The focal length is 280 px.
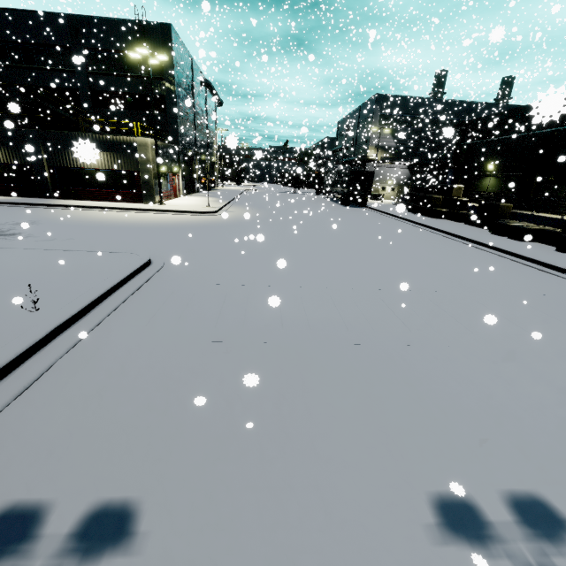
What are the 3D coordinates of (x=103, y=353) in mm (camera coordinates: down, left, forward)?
(1204, 3083, 4848)

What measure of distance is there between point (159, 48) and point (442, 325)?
33.6m

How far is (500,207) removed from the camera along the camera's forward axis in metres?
18.9

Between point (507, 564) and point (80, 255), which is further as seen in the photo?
point (80, 255)

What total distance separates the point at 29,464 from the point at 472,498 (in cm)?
467

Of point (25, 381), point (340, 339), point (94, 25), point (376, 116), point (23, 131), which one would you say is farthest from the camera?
point (376, 116)

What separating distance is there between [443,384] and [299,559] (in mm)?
3393

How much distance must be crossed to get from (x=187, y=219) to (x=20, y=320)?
14.1m

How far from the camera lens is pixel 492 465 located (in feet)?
10.8

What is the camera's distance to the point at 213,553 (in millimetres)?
2404

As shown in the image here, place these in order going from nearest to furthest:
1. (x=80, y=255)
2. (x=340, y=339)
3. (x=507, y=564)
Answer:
(x=507, y=564)
(x=340, y=339)
(x=80, y=255)

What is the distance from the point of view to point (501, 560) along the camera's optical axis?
2.46 meters

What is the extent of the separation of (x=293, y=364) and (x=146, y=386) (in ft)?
7.51

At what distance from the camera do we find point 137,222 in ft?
54.2

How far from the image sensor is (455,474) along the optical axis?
10.4 feet

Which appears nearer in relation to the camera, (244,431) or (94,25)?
(244,431)

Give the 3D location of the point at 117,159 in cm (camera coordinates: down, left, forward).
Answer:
(-963, 1295, 2209)

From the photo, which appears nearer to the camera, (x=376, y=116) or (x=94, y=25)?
(x=94, y=25)

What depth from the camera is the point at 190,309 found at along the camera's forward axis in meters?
6.58

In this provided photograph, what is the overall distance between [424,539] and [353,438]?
1.12 meters

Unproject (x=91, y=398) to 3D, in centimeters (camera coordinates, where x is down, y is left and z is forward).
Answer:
(159, 264, 390)

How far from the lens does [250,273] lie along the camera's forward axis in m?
9.16

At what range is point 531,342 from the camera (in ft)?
19.8
